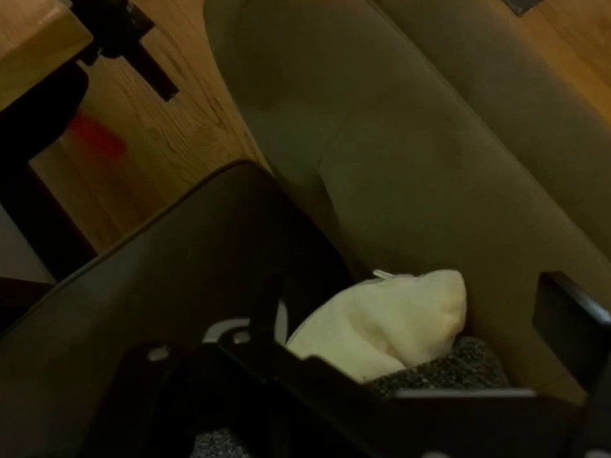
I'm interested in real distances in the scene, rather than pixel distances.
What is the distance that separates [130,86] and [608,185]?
1070 millimetres

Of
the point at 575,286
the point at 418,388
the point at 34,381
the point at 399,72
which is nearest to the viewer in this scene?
the point at 575,286

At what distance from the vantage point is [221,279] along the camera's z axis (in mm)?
514

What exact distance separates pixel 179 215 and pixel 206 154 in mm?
521

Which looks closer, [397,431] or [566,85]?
[397,431]

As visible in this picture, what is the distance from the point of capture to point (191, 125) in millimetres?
1064

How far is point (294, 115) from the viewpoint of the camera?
0.955ft

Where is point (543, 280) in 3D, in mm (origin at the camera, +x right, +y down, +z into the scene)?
(79, 17, 152)

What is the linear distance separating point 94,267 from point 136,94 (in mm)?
682

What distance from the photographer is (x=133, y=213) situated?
103.2cm

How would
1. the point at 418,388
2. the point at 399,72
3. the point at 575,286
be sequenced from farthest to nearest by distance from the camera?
the point at 399,72
the point at 418,388
the point at 575,286

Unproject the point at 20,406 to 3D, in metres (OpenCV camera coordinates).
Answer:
(-0.297, 0.185, 0.500)

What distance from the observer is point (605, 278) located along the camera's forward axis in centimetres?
24.4

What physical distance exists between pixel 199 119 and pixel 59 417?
2.371ft

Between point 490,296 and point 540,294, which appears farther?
point 490,296

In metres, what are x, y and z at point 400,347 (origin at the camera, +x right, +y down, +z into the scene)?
(0.048, 0.060, 0.233)

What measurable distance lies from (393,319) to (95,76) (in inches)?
44.35

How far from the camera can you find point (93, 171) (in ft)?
3.520

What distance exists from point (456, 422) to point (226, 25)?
0.278m

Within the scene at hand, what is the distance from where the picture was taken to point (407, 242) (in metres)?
0.258

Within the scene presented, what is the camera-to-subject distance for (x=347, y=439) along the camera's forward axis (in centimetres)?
7.7

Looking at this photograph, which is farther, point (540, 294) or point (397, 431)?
point (540, 294)

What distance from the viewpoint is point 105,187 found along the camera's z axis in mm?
1058
